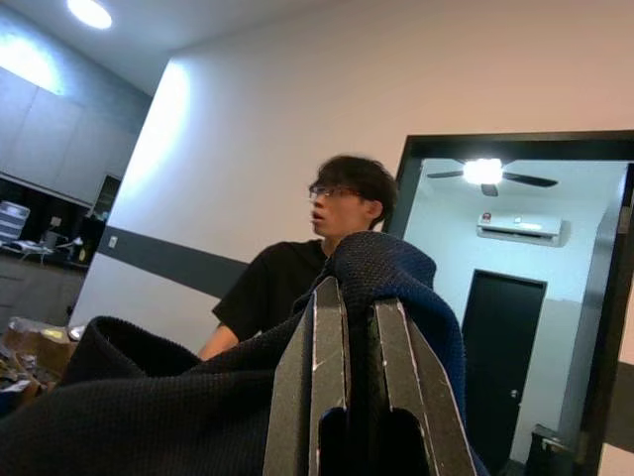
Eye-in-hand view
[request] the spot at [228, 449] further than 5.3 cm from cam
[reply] Yes
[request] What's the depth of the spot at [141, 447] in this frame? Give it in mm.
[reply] 93 mm
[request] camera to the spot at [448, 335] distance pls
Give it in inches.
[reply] 4.0 in
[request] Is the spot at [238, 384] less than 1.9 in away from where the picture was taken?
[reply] No
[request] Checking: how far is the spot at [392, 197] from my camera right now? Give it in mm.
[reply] 1026 mm
